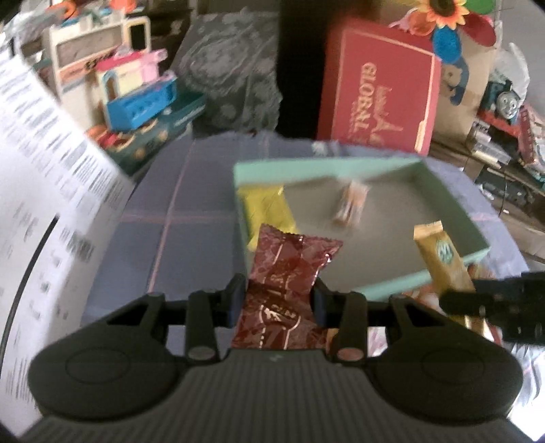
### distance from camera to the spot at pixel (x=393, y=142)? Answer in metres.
Roughly 0.638 metres.

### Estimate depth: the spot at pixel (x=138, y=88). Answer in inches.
Depth: 26.4 inches.

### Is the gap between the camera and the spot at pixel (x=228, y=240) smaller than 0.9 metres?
Yes.

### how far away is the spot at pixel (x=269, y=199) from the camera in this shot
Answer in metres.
Estimated at 0.383 metres.

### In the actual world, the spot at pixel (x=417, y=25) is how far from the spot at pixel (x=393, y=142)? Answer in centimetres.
Looks like 37.9 centimetres.

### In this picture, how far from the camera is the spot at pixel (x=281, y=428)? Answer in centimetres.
It's about 3.6 centimetres away.

